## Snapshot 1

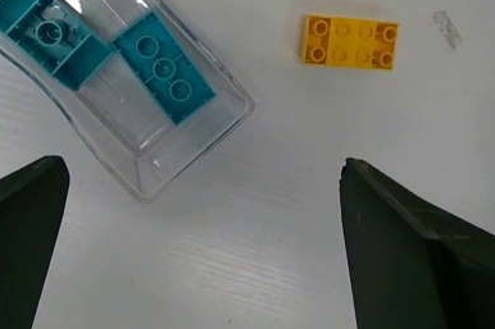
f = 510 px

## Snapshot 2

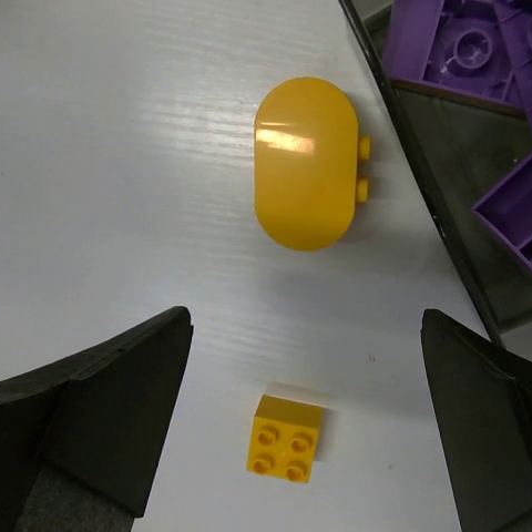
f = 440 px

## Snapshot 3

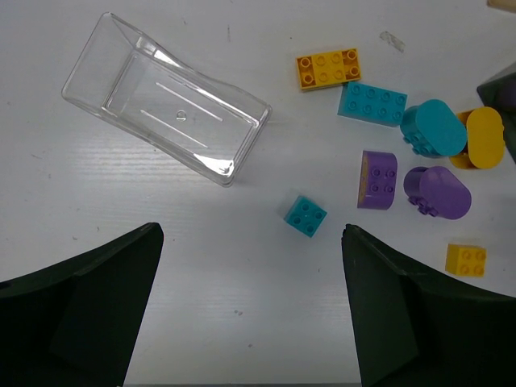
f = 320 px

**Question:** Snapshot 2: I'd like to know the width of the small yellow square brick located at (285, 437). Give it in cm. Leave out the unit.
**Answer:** 3.2

